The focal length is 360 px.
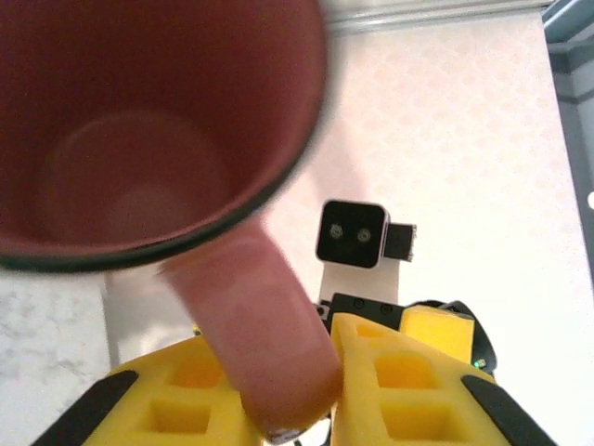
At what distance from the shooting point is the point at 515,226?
0.73 metres

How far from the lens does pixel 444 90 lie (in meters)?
0.74

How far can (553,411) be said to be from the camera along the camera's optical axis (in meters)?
0.72

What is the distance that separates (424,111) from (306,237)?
354 millimetres

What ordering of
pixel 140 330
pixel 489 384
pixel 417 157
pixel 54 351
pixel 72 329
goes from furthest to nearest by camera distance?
pixel 417 157 > pixel 140 330 > pixel 72 329 > pixel 54 351 > pixel 489 384

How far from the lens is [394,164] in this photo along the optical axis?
0.73 m

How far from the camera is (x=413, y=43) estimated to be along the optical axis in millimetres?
748

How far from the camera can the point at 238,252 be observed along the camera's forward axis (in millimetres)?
67

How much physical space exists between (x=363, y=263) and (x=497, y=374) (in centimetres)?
66.7

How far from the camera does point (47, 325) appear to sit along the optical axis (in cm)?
45.7

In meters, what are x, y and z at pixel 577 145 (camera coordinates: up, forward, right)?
(0.593, 2.810, 2.205)

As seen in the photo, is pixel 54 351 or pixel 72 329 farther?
pixel 72 329

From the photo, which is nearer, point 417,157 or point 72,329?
point 72,329

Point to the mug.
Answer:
[139,120]

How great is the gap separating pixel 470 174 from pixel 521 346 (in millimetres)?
359

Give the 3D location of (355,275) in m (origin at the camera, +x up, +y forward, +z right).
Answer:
(-0.035, 0.233, 0.038)

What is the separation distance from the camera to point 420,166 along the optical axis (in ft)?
2.40

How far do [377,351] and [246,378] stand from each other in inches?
1.04
